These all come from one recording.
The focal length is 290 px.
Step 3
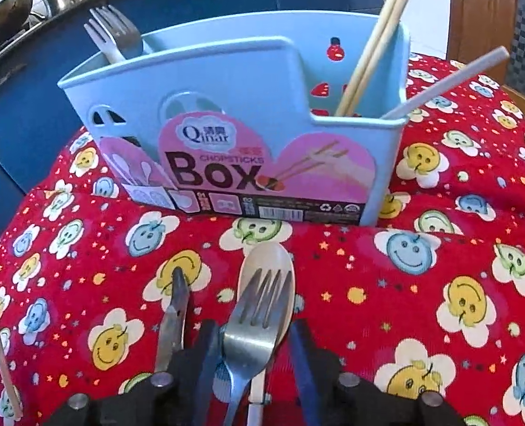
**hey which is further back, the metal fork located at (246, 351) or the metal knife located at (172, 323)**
the metal knife

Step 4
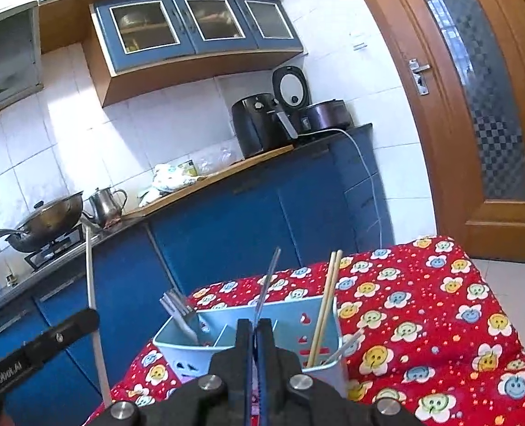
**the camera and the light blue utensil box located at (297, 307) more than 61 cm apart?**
no

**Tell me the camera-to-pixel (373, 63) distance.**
approximately 124.6 cm

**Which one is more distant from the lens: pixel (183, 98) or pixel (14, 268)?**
pixel (183, 98)

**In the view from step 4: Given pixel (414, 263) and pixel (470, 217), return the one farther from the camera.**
pixel (470, 217)

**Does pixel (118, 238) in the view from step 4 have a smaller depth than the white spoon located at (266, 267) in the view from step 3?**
no

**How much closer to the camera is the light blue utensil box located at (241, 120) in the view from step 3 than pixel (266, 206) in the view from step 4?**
87.2 cm

